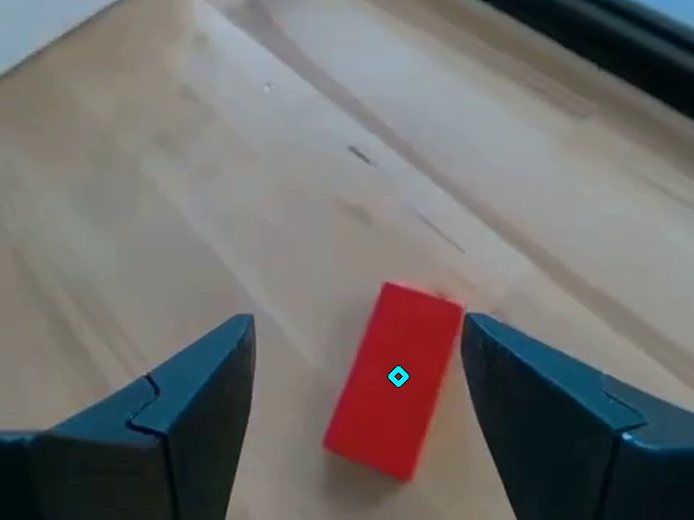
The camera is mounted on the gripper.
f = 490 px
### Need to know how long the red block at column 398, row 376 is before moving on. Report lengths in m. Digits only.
0.062

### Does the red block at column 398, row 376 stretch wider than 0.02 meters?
Yes

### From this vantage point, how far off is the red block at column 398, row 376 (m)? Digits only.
0.165

